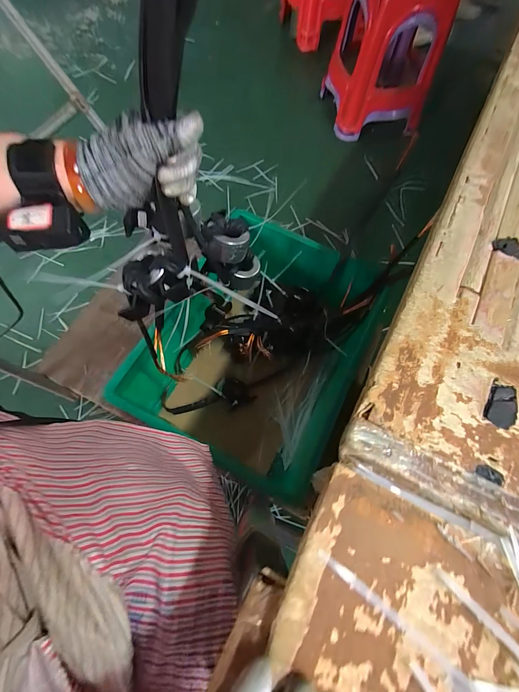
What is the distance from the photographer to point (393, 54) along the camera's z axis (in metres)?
1.383

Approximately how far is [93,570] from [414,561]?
25.7 cm

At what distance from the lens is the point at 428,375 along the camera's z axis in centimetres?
24.5

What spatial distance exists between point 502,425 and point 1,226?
43.6cm

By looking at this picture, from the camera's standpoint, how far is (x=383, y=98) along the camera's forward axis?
1230 mm

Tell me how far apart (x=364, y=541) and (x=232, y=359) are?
65.3cm

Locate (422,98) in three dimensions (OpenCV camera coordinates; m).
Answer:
(0.666, -1.009, 1.271)

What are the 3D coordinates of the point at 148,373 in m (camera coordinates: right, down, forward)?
(-0.239, 0.059, 0.669)

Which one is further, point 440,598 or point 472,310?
point 472,310

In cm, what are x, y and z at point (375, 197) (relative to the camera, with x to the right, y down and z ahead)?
(48.1, -61.6, 129.1)

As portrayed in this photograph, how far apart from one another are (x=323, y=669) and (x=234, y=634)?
58mm

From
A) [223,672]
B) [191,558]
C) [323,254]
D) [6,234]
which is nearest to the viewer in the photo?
[223,672]

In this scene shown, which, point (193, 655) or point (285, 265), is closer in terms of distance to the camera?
point (193, 655)

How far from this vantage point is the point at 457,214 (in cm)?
31.0

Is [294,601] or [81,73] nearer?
[294,601]

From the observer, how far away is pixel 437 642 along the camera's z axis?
193 millimetres

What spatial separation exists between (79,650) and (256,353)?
57.6cm

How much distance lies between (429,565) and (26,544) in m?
0.324

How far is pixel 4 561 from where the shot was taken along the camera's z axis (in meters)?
0.263

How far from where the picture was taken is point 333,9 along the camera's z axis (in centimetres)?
148.3

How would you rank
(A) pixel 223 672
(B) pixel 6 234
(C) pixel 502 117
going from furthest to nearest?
(C) pixel 502 117 > (B) pixel 6 234 > (A) pixel 223 672

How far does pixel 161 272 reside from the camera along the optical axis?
15.24 inches

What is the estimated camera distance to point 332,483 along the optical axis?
0.224 m
